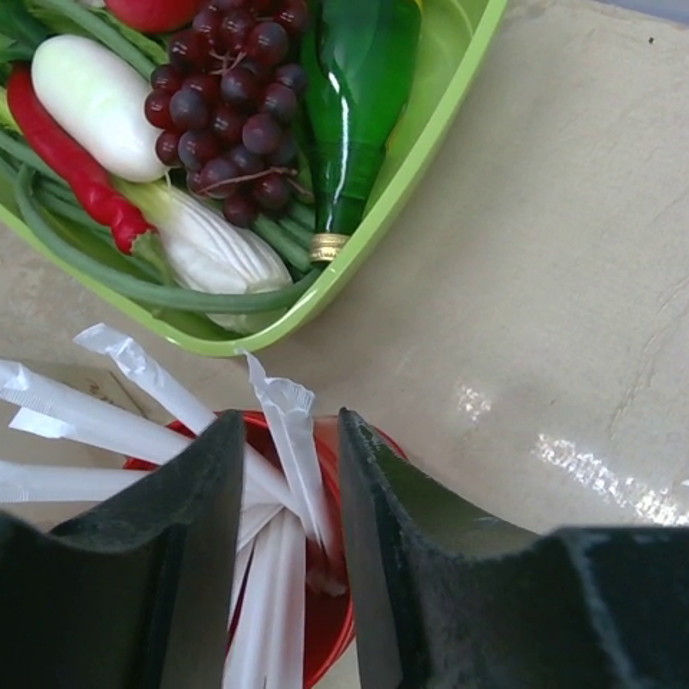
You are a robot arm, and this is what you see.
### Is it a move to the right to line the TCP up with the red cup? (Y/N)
Y

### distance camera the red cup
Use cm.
19.7cm

